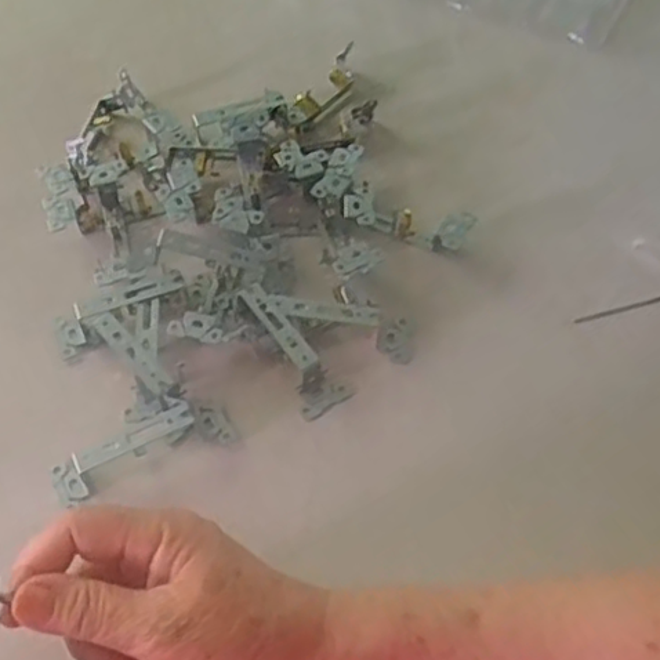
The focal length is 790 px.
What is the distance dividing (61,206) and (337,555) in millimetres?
293

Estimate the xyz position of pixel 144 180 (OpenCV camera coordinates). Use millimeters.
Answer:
(-132, -106, 552)

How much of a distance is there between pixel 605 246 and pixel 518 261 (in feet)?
0.202

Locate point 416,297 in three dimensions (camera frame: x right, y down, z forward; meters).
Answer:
(0.054, -0.021, 0.512)

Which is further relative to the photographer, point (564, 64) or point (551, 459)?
point (564, 64)

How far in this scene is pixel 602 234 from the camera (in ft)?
1.779

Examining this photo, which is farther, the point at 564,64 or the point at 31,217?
the point at 564,64

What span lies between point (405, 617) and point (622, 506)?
0.511 ft

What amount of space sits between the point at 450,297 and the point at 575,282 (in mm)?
78

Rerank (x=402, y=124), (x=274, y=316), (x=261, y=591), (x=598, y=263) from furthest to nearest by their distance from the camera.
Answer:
1. (x=402, y=124)
2. (x=598, y=263)
3. (x=274, y=316)
4. (x=261, y=591)

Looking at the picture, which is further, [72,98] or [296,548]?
[72,98]

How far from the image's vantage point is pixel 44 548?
334 millimetres

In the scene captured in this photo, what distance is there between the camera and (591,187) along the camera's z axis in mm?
574

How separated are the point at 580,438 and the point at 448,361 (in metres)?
0.085

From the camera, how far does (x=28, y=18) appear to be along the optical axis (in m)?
0.691

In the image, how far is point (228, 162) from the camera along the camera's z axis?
55.6 centimetres

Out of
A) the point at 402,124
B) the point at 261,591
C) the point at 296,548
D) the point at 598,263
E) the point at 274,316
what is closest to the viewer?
the point at 261,591

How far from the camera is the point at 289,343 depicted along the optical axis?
1.529 feet

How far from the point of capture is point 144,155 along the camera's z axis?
1.914 feet

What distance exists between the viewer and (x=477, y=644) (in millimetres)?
335

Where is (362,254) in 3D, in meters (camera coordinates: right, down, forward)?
(0.019, -0.047, 0.503)

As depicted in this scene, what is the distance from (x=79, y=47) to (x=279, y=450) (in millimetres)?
428

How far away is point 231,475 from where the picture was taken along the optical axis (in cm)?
43.9
